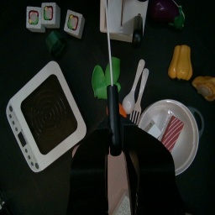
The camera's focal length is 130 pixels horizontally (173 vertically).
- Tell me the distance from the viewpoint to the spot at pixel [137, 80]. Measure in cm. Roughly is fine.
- 32 cm
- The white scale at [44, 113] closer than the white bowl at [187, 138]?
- no
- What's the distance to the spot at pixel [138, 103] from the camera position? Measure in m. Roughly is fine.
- 0.32 m
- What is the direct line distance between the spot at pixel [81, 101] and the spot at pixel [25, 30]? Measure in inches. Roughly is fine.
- 8 in
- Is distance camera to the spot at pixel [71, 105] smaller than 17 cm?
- no
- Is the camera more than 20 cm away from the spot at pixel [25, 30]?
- yes
